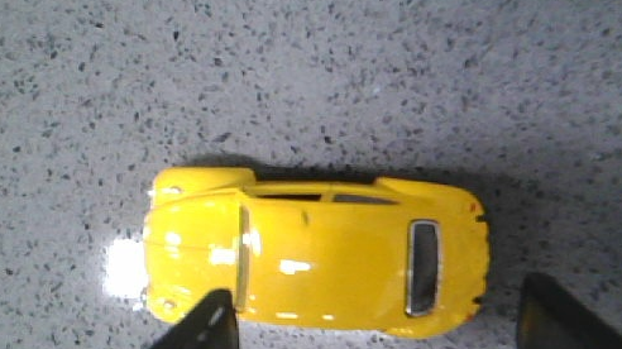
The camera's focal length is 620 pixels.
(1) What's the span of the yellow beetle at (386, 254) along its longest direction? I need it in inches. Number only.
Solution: 4
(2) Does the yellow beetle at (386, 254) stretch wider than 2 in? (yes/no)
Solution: no
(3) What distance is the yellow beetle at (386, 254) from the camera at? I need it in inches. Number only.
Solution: 7
